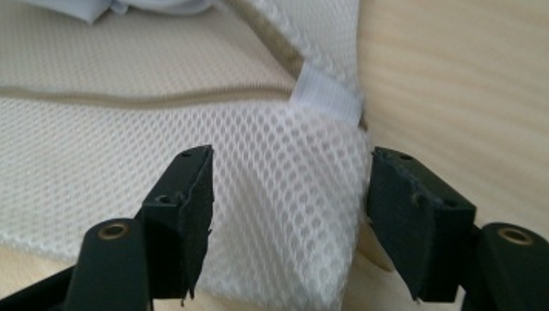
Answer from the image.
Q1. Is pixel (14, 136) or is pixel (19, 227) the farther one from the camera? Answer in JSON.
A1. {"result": "pixel (14, 136)"}

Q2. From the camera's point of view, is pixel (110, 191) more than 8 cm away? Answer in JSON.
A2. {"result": true}

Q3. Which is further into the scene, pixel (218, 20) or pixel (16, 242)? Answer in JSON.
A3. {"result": "pixel (218, 20)"}

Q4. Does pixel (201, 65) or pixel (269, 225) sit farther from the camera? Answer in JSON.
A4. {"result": "pixel (201, 65)"}

